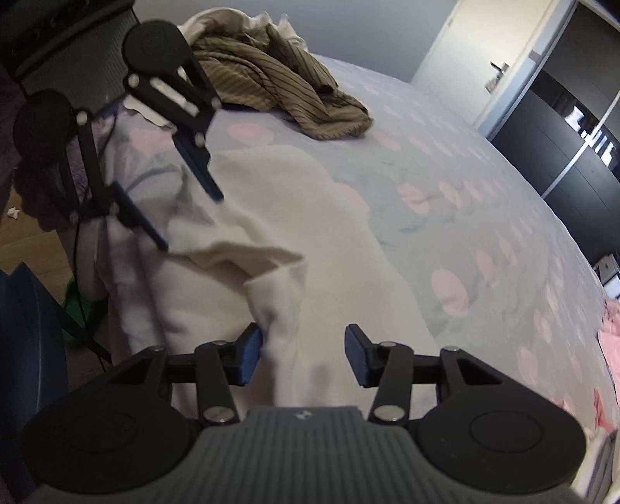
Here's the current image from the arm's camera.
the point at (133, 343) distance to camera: 19.5 cm
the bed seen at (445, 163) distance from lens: 65.6 cm
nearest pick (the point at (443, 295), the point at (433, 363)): The point at (433, 363)
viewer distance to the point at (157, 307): 18.7 cm
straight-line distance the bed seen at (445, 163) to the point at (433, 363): 71.3 cm
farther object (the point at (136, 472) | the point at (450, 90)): The point at (450, 90)
